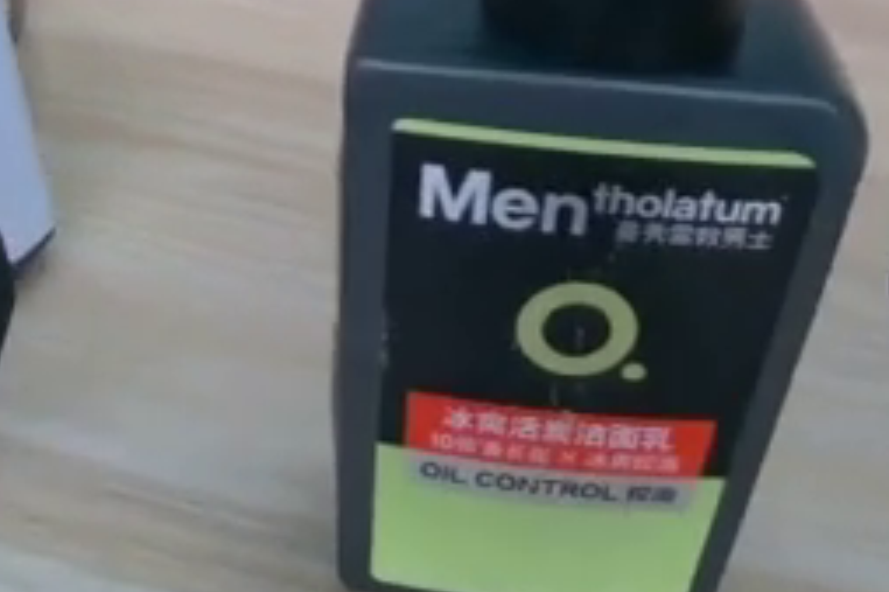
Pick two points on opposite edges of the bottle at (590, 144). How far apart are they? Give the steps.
Actual size ≈ 6.7 cm
Opposite edges: (347, 86), (848, 206)
Size in pixels = √((848 - 347)² + (206 - 86)²) = 515 px
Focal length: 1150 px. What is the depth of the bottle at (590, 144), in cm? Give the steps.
Depth = focal length × actual size / size in pixels = 1150 × 6.7 / 515 = 15.0 cm
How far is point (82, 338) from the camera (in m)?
0.26
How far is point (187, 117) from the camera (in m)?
0.33
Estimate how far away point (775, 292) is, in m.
0.16
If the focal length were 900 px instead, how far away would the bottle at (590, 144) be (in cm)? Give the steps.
Depth = focal length × actual size / size in pixels = 900 × 6.7 / 515 = 11.7 cm
